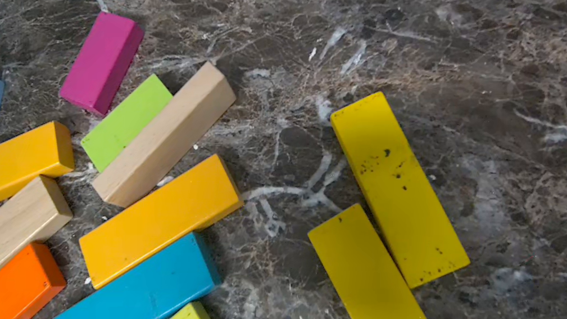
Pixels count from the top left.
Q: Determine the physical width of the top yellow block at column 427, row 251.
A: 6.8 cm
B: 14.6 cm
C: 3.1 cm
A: C
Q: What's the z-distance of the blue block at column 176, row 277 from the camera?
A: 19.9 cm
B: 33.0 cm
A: A
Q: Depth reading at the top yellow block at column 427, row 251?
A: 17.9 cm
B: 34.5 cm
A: A
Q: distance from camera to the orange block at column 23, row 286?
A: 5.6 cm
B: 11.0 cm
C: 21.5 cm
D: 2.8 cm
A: C
